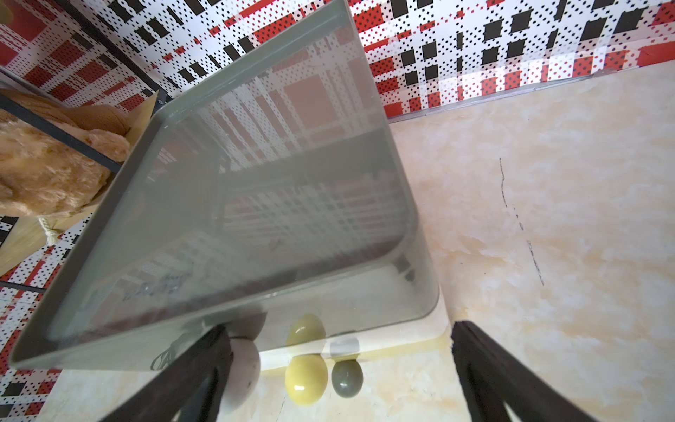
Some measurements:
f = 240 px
Measured from the camera, the spot at pixel (105, 200) is 16.5 cm away.
The z-distance from the camera to the white knob @ (244, 369) is 9.5 cm.
Relative to the camera, the spot at pixel (528, 237) sits at a depth of 24.6 cm.
